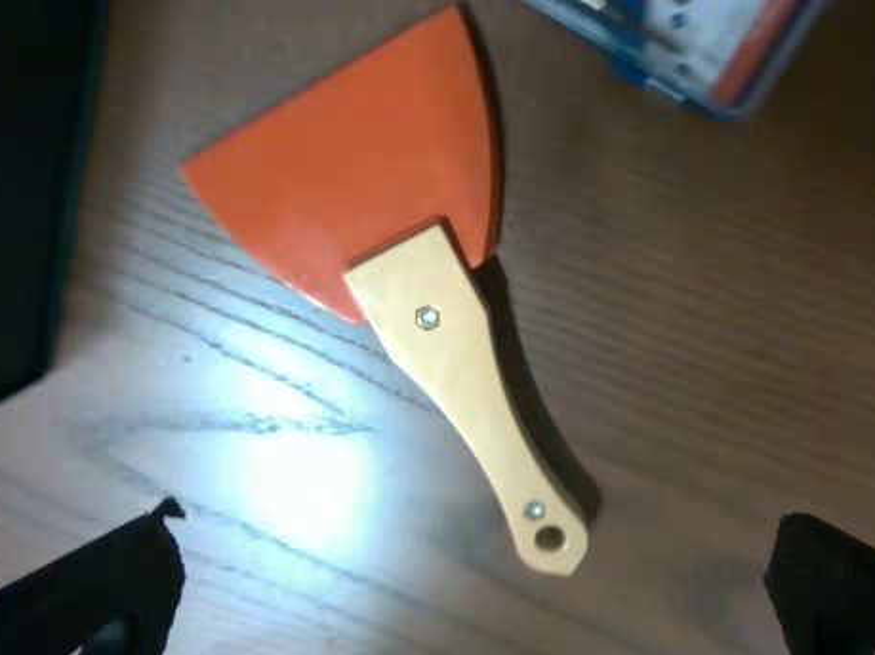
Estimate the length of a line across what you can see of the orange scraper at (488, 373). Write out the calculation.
Physical size ≈ 17.0 cm
Endpoints: (316, 83), (586, 539)
Size in pixels = √((586 − 316)² + (539 − 83)²) = 530 px
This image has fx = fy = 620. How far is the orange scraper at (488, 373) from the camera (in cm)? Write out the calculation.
Distance = focal length × physical size / size in pixels = 620 × 17.0 / 530 = 19.9 cm
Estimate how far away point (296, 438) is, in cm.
22.3
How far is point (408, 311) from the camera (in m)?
0.190
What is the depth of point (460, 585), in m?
0.240
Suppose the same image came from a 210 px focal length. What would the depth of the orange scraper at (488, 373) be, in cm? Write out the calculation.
Distance = focal length × physical size / size in pixels = 210 × 17.0 / 530 = 6.7 cm
